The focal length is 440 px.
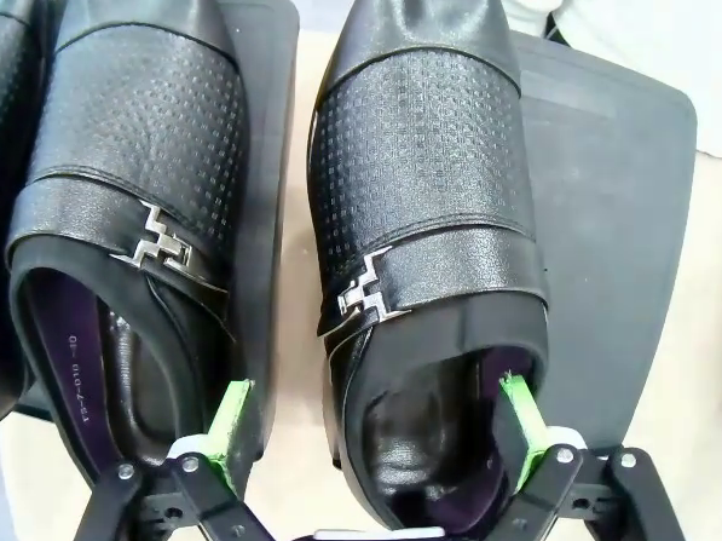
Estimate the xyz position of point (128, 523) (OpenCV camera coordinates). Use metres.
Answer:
(-0.052, 0.056, 0.076)

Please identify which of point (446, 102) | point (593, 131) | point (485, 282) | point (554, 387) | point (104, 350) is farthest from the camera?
point (554, 387)

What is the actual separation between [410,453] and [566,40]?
350 millimetres

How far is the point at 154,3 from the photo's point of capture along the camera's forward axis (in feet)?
0.475

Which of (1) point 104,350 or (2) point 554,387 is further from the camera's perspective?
(2) point 554,387

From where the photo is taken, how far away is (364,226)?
0.485ft

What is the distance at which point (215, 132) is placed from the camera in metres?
0.159

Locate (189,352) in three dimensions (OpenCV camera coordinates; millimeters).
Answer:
(-59, 28, 142)

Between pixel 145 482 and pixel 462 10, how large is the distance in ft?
0.646

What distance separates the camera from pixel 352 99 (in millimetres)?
157

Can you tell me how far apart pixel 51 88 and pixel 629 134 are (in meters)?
0.293

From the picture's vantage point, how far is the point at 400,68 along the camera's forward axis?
0.499ft

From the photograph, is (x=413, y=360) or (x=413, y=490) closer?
(x=413, y=360)

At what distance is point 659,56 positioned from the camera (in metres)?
0.319

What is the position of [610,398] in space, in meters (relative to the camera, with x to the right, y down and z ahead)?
(0.166, 0.086, 0.251)

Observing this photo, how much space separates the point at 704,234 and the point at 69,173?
1.625 feet

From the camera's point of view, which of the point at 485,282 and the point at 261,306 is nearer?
the point at 485,282

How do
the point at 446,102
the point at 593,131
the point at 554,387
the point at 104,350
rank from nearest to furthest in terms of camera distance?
the point at 446,102 → the point at 104,350 → the point at 593,131 → the point at 554,387

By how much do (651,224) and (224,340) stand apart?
244mm

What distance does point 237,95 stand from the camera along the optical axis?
0.562 ft

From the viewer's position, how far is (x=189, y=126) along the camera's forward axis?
15.0 centimetres

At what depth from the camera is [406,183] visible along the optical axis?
0.143 meters

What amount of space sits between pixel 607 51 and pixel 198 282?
388 millimetres
